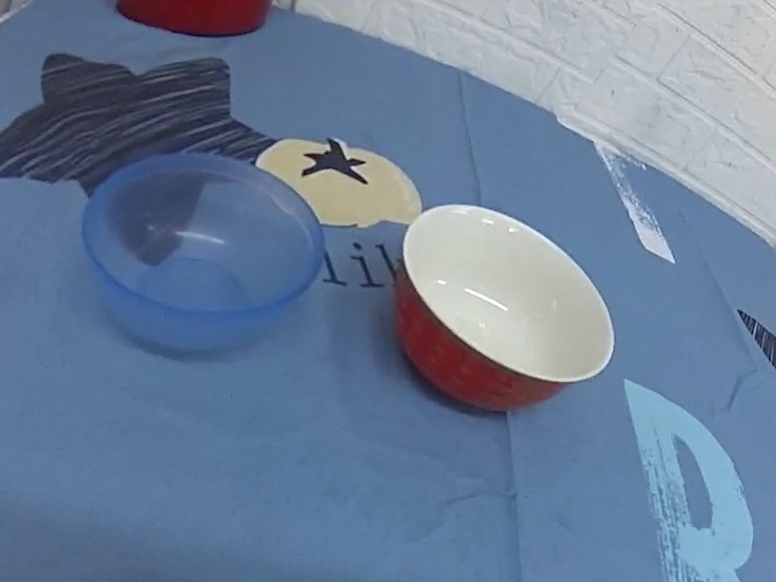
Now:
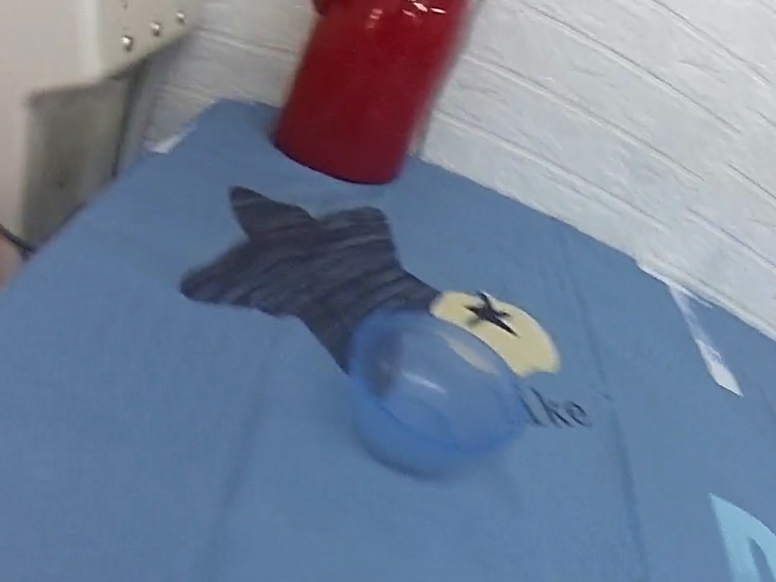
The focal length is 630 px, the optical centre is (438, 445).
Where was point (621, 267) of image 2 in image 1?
[534, 120]
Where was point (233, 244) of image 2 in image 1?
[25, 111]
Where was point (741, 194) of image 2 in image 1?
[679, 42]
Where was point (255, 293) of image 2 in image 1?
[32, 160]
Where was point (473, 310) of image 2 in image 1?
[314, 158]
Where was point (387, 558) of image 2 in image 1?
[120, 472]
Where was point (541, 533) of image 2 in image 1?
[355, 430]
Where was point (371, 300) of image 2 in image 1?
[178, 154]
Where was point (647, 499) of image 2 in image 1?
hidden
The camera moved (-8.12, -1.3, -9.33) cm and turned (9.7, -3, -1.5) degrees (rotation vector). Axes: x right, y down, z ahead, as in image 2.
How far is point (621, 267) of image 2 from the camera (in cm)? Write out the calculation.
In image 1: (534, 120)
Lens distortion: too large to triangulate
Depth by eye ≈ 68.9 cm
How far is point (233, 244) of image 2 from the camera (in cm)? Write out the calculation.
In image 1: (25, 111)
Lens distortion: too large to triangulate
Depth by eye ≈ 41.3 cm
